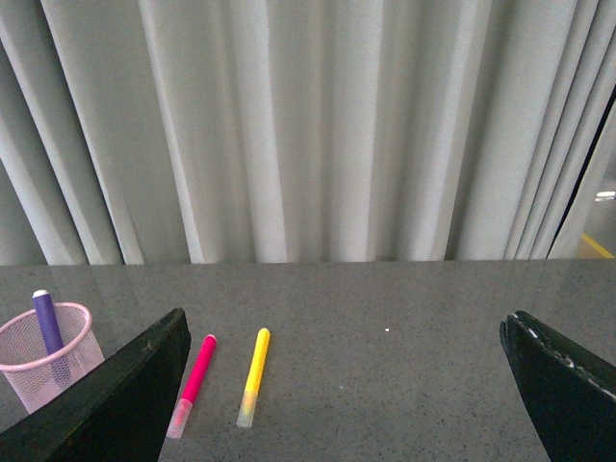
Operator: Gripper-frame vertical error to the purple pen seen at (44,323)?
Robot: Down by 8.0in.
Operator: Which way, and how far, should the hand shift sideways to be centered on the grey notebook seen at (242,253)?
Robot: The camera can't see the grey notebook from here.
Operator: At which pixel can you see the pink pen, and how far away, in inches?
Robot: (194,380), 16.7in
